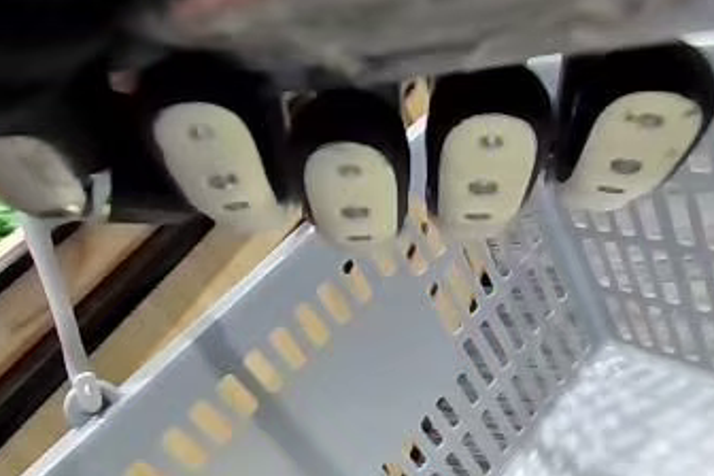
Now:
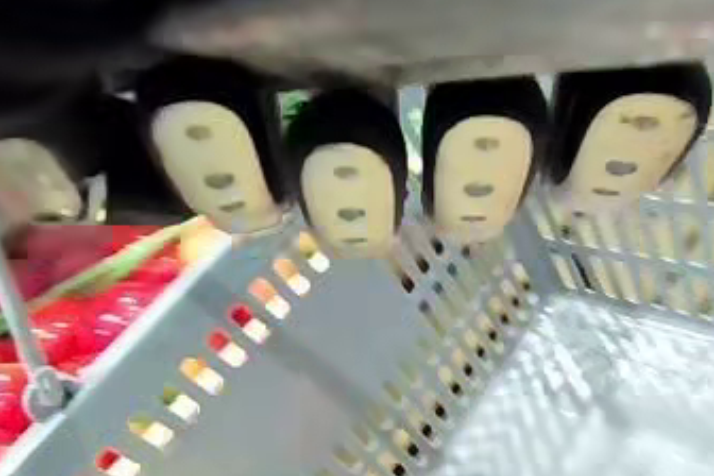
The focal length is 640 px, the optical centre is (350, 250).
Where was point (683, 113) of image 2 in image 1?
on the gripper
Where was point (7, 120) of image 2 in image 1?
on the gripper
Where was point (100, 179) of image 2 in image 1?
on the gripper
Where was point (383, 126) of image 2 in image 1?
on the gripper
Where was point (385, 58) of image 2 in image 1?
on the gripper
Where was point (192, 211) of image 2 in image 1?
on the gripper
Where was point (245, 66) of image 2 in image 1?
on the gripper
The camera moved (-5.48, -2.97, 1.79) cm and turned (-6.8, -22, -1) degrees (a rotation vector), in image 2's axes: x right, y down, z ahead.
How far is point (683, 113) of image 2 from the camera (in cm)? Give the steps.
Match in image 1: it moves with the camera, so can't triangulate
Depth: about 7.4 cm
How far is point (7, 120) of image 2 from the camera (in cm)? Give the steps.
Match in image 1: it moves with the camera, so can't triangulate
Depth: about 7.1 cm
